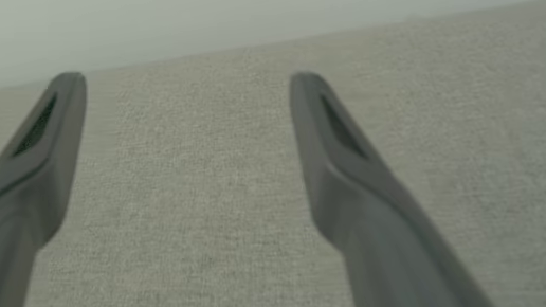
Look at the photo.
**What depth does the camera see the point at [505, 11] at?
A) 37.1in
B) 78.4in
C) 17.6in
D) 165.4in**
C

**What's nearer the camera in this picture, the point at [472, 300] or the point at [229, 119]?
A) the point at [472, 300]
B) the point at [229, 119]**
A

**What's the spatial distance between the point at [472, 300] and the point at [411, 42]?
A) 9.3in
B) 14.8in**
B

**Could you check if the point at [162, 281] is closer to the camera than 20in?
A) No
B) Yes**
B

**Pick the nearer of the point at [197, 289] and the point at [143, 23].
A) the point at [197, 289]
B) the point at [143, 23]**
A

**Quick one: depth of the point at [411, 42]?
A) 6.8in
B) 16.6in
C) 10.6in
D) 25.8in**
B

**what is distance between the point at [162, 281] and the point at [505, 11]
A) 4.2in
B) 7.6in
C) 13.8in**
C

